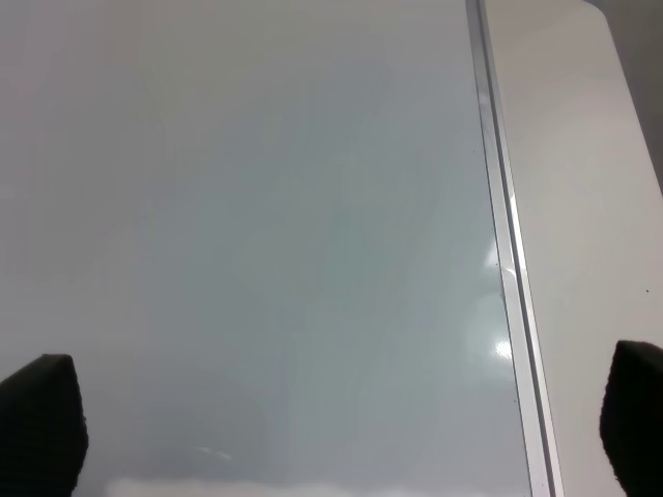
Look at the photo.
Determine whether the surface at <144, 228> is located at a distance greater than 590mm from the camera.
nope
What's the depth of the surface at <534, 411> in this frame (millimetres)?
approx. 398mm
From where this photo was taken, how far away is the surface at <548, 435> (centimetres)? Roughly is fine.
approx. 39cm
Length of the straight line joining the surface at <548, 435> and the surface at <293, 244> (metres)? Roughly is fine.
approx. 0.21m
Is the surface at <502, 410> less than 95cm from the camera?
yep
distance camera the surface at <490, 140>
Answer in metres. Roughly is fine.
approx. 0.52m
